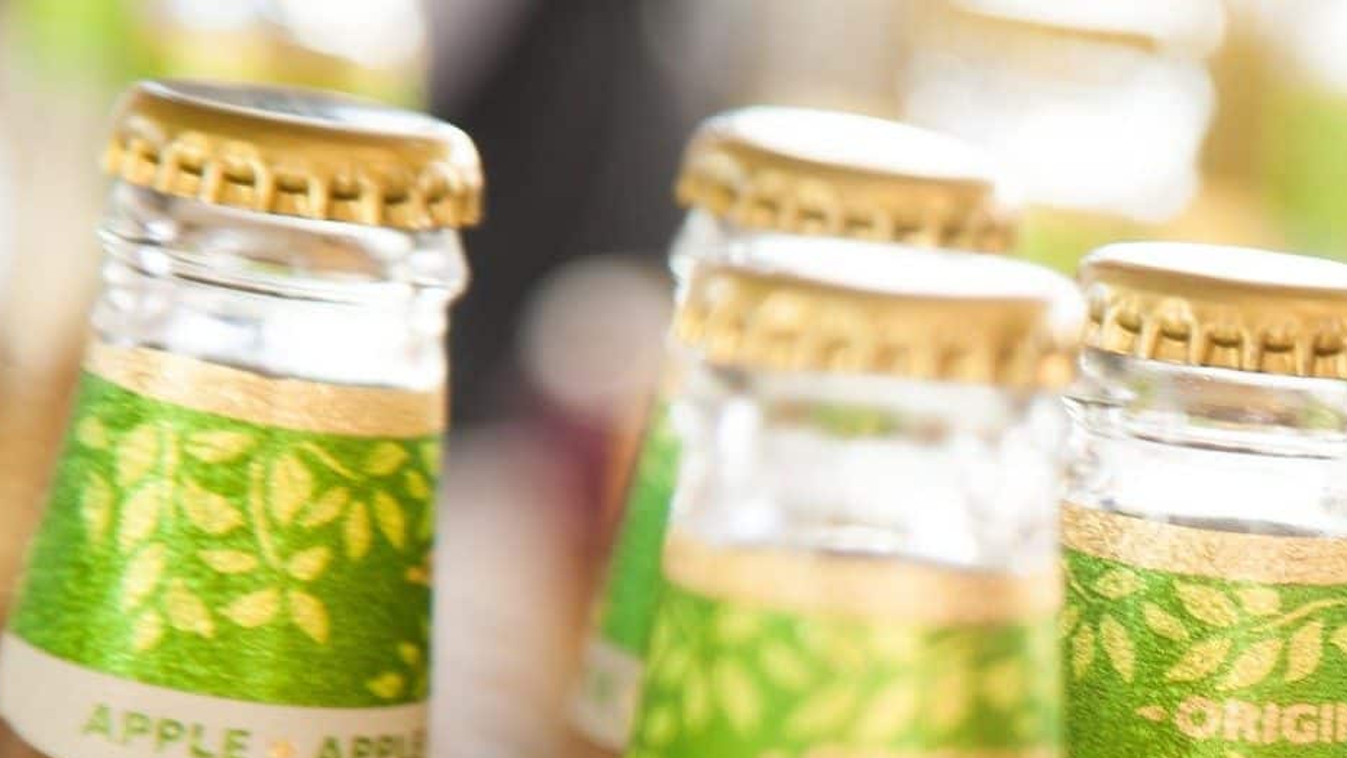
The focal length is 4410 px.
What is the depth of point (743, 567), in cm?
34.7
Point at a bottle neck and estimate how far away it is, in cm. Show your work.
Location: (863, 467)
Opposite edges: (682, 450), (1050, 486)
Apparent size = sqrt((1050 - 682)^2 + (486 - 450)^2) = 370 px
Physical size ≈ 2.9 cm
Distance from the camera = focal length * physical size / apparent size = 4410 * 2.9 / 370 = 34.6 cm
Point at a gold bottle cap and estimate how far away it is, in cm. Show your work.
Location: (879, 312)
Opposite edges: (680, 302), (1078, 326)
Apparent size = sqrt((1078 - 680)^2 + (326 - 302)^2) = 399 px
Physical size ≈ 3.1 cm
Distance from the camera = focal length * physical size / apparent size = 4410 * 3.1 / 399 = 34.3 cm
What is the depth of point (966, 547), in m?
0.349
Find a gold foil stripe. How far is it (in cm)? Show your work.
Location: (861, 584)
Opposite edges: (665, 565), (1056, 605)
Apparent size = sqrt((1056 - 665)^2 + (605 - 565)^2) = 393 px
Physical size ≈ 3.1 cm
Distance from the camera = focal length * physical size / apparent size = 4410 * 3.1 / 393 = 34.8 cm
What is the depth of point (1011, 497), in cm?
35.1
